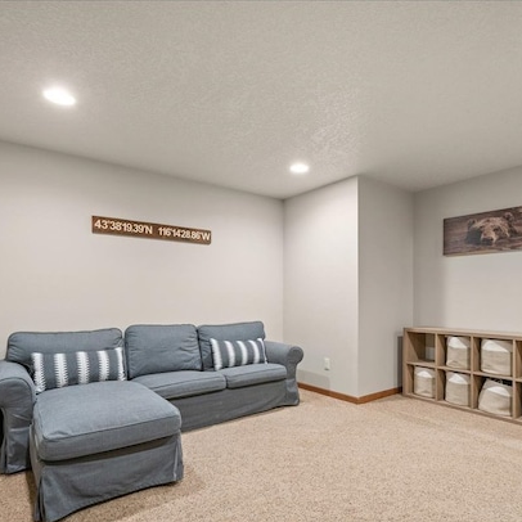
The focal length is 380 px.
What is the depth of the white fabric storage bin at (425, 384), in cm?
423.8
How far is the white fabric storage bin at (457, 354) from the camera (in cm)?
395.5
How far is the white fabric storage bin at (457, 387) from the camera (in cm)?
394.1
